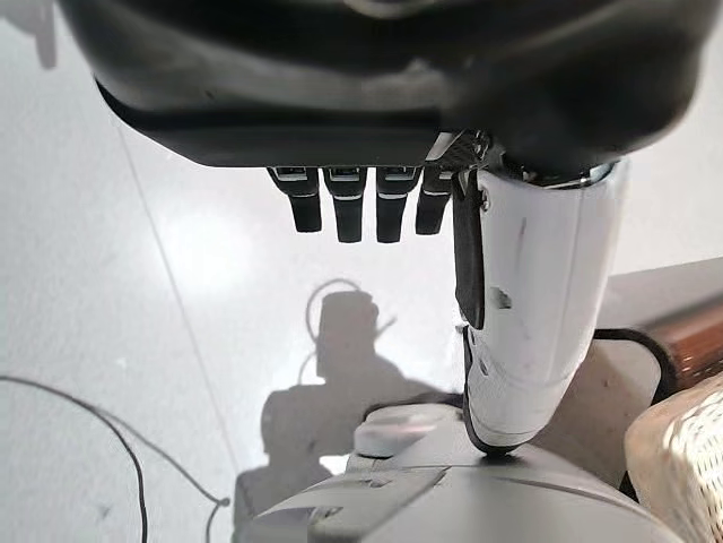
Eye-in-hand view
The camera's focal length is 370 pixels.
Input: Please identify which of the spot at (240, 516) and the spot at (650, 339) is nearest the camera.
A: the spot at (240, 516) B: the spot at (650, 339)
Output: B
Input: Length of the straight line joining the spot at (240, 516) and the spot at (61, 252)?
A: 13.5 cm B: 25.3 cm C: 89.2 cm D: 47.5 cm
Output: D
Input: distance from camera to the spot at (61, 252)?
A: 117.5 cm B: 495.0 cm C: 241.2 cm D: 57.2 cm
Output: D
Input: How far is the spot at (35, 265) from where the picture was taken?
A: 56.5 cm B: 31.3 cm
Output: A
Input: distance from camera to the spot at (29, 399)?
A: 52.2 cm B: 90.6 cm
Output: A
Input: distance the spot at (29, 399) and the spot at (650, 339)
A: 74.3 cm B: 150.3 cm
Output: A
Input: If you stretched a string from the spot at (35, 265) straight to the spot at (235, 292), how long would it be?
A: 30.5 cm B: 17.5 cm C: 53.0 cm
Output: A
